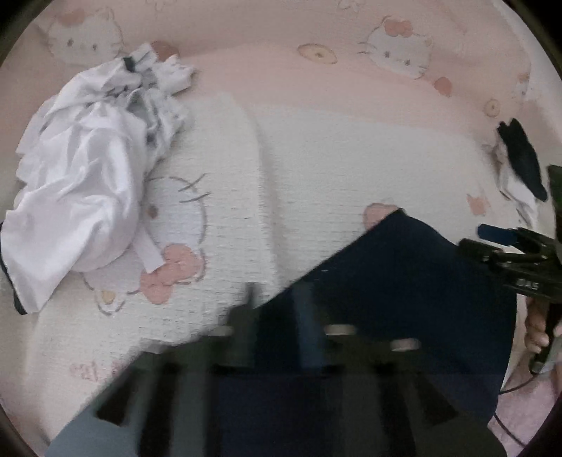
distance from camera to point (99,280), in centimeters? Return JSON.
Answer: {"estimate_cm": 13.3}
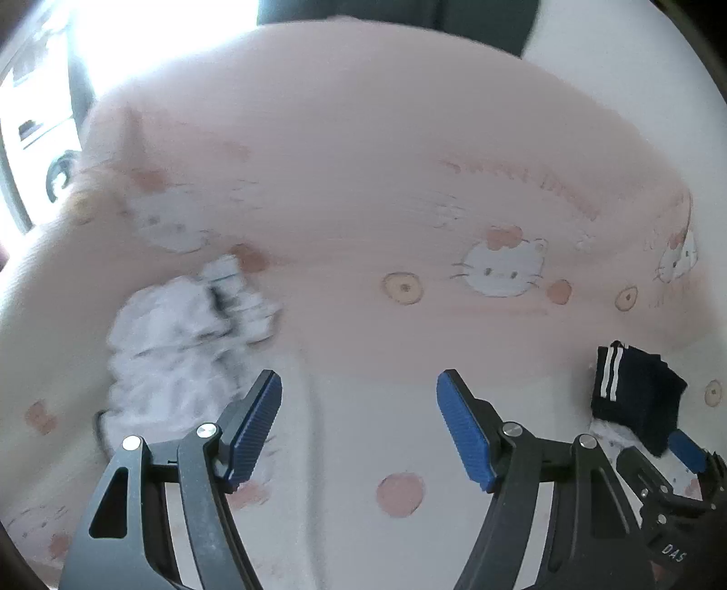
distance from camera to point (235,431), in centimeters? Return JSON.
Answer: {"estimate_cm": 7.4}
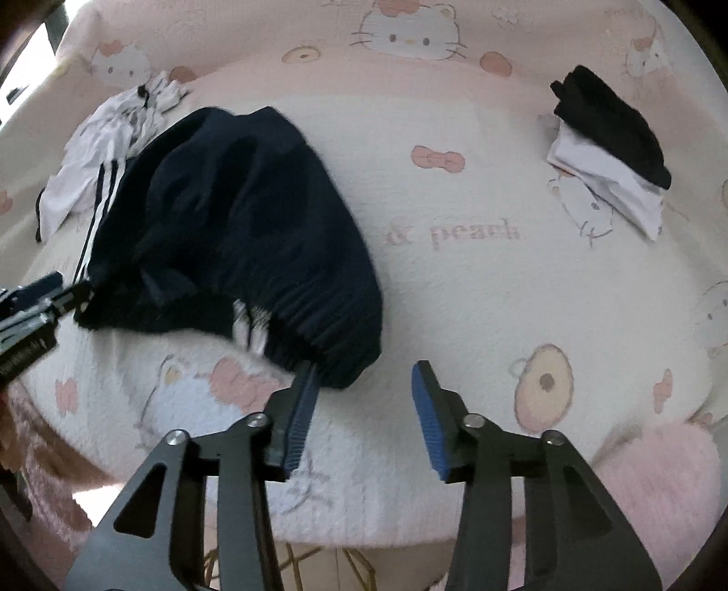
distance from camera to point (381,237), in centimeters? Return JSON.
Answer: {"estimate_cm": 21.2}
